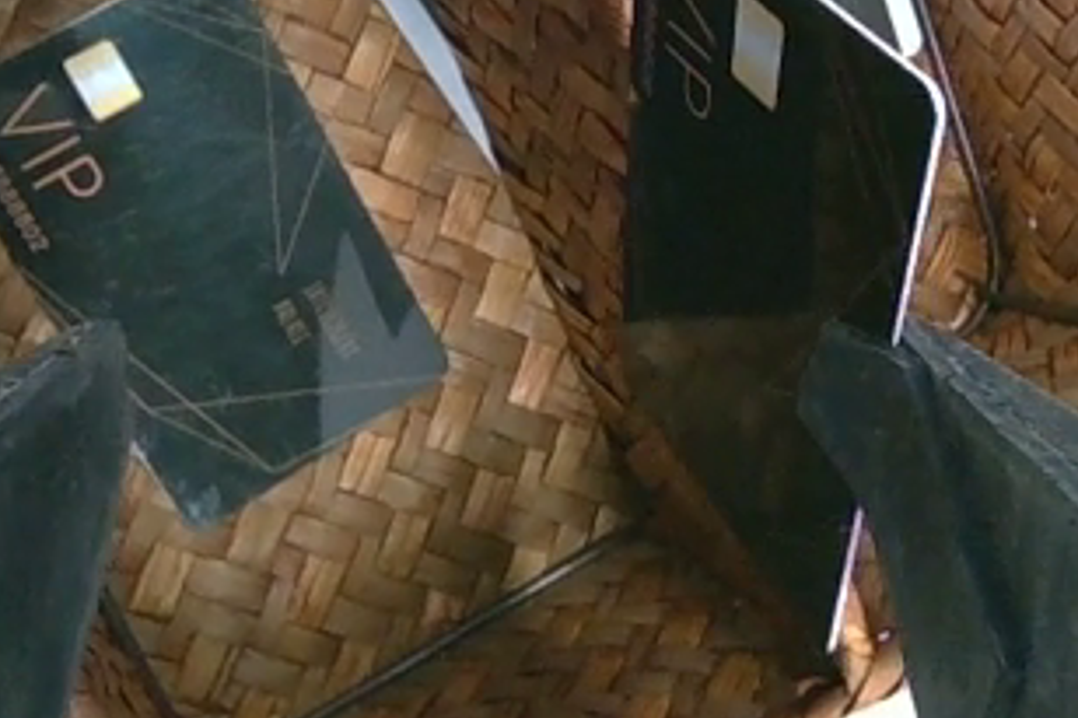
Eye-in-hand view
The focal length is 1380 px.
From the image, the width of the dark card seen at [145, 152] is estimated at five centimetres.
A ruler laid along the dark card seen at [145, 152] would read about eight centimetres.
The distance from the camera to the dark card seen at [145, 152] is twenty-three centimetres.
